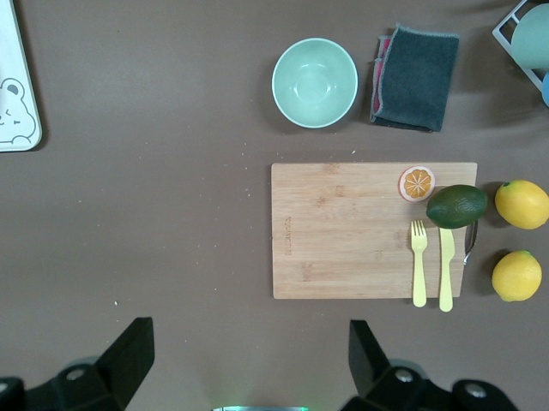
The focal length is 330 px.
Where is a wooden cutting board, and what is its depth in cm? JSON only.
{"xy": [341, 217], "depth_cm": 54.9}
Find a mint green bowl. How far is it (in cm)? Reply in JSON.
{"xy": [315, 79], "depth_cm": 49.9}
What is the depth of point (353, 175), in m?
0.532
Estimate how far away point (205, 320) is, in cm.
61.5
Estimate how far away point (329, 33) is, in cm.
49.7
